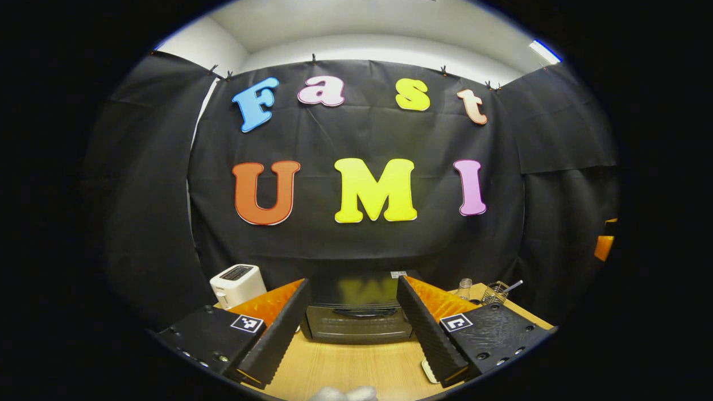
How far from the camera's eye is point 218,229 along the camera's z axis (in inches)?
24.28

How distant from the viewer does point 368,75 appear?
761 mm

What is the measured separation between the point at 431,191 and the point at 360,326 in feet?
2.124

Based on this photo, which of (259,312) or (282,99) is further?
(282,99)

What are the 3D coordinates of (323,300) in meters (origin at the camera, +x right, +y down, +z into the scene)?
(-0.075, 0.256, 0.351)

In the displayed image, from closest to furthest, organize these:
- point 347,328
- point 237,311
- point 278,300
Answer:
point 237,311 < point 278,300 < point 347,328

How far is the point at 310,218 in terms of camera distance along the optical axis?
0.703 metres

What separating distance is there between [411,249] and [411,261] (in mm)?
60

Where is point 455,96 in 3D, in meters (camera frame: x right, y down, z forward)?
(0.571, -0.682, 0.767)

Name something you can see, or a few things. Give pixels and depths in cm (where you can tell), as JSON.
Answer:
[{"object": "oven", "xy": [357, 324], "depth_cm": 35.7}, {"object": "wooden table", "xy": [357, 366]}, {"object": "wire basket", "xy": [496, 292]}, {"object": "black cloth wall", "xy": [357, 245], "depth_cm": 70.0}, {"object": "small glass bottle", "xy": [464, 289]}]

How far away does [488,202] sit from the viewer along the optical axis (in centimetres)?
72.4

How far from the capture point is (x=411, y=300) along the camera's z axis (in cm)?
10.5

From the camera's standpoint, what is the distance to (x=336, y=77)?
74.7cm

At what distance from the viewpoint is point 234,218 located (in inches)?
25.46

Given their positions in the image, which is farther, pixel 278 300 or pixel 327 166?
pixel 327 166

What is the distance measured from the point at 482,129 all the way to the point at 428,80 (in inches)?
17.42

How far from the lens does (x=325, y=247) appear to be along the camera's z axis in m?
0.689

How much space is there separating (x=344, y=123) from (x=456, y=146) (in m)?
0.546
